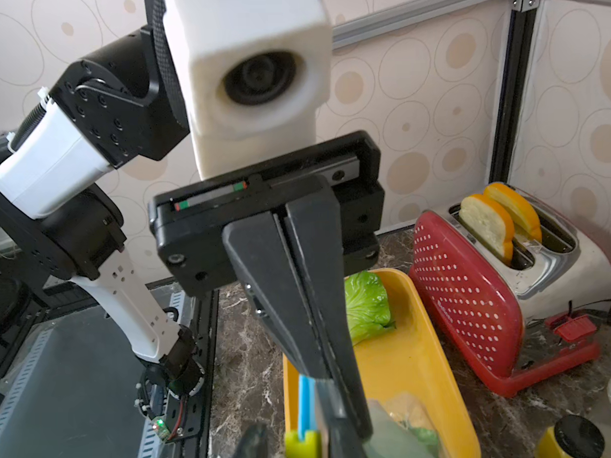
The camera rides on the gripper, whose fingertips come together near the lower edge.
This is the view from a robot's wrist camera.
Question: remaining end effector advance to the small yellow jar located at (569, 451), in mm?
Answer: 179 mm

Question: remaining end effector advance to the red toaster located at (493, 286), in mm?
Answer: 309 mm

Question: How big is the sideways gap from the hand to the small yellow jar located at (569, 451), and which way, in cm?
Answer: 30.1 cm right

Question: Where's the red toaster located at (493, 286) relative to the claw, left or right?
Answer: right

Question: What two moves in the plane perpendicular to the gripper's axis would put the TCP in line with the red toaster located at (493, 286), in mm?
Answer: 253 mm right, 149 mm down

